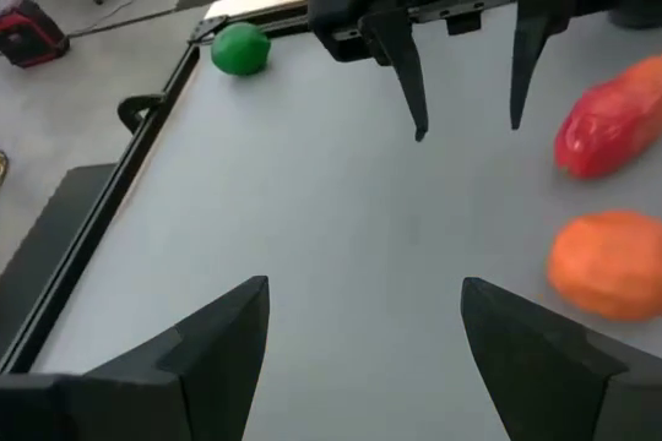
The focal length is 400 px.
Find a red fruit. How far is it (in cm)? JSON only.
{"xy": [623, 114], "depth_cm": 29.6}
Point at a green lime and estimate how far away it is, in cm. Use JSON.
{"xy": [242, 43], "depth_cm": 57.2}
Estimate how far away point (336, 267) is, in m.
0.360
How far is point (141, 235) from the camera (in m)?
0.464
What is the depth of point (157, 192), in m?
0.500
